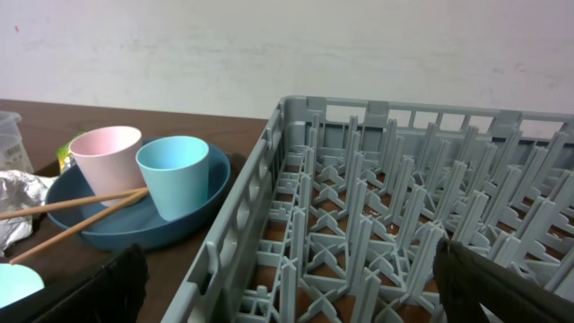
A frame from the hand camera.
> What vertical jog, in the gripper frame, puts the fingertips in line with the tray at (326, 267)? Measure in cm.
down by 14.4 cm
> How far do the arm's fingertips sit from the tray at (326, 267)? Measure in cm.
20.8 cm
